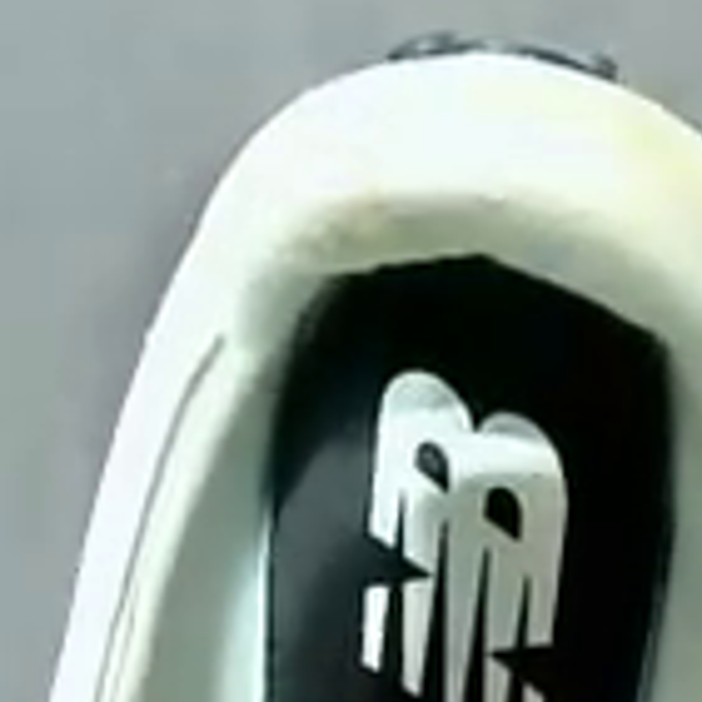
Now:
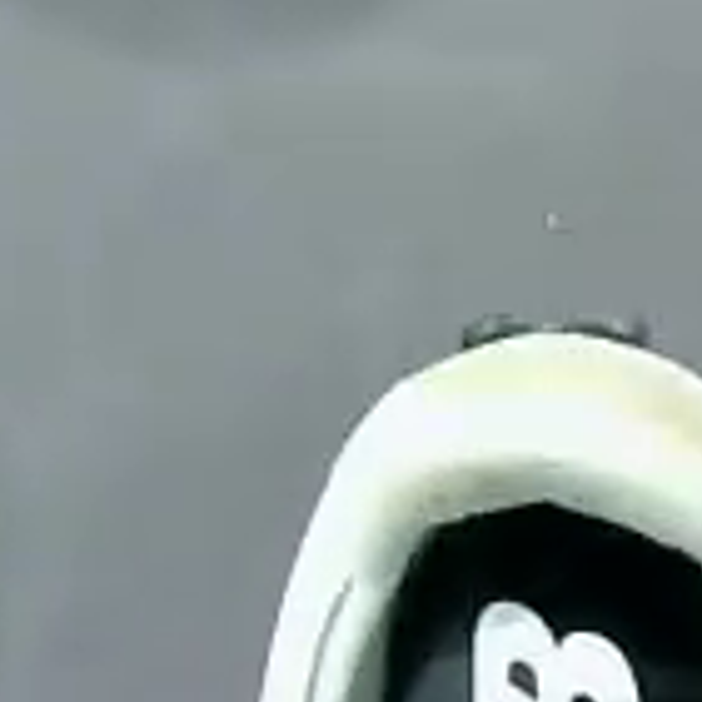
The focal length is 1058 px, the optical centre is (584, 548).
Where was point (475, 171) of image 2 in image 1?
out of view
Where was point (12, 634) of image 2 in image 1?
out of view
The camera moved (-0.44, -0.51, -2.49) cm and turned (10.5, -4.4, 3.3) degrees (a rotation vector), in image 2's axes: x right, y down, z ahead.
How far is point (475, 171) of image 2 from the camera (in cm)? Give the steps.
In image 1: out of view, so can't triangulate
Depth ≈ 23.9 cm
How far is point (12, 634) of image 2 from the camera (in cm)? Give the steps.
In image 1: out of view, so can't triangulate
Depth ≈ 22.2 cm
